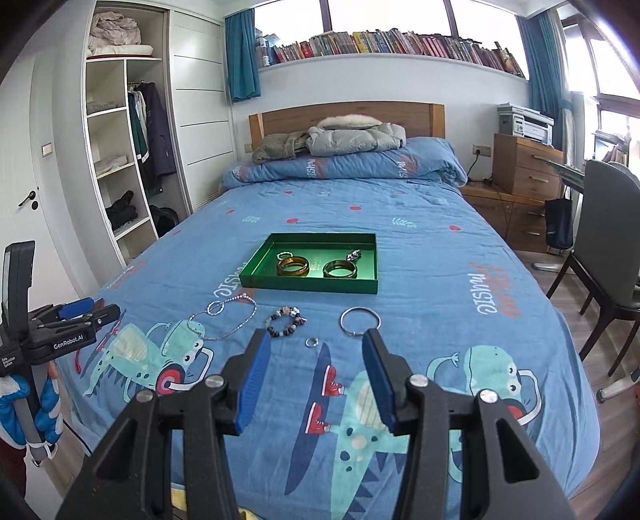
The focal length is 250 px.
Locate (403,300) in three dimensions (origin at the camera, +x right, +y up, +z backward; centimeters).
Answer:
(17.0, -6.1, -45.6)

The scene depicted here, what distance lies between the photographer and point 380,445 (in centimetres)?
24.0

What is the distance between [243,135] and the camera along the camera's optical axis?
188.9cm

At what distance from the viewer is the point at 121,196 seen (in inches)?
47.26

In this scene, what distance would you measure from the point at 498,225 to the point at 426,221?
1090 millimetres

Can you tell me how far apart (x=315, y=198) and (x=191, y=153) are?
1100 millimetres

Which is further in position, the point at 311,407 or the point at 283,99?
the point at 283,99

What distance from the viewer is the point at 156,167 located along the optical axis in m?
1.244

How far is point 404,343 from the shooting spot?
1.205ft

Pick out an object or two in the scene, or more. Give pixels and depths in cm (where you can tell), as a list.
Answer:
- beaded bracelet (286, 321)
- silver chain necklace (224, 318)
- chair (608, 240)
- silver bangle (360, 319)
- watch (354, 254): 59.1 cm
- green tray (308, 283): 49.7 cm

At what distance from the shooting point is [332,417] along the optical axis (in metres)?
0.282

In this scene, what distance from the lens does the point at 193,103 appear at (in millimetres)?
1346

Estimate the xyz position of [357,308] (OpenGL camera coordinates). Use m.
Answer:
(0.076, -0.073, -0.448)

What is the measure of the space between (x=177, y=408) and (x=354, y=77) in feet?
6.761

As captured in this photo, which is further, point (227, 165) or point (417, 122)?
point (227, 165)

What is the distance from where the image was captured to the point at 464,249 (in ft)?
1.973

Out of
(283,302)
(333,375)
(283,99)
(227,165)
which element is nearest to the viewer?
(333,375)

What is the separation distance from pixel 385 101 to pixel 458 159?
72.7 cm
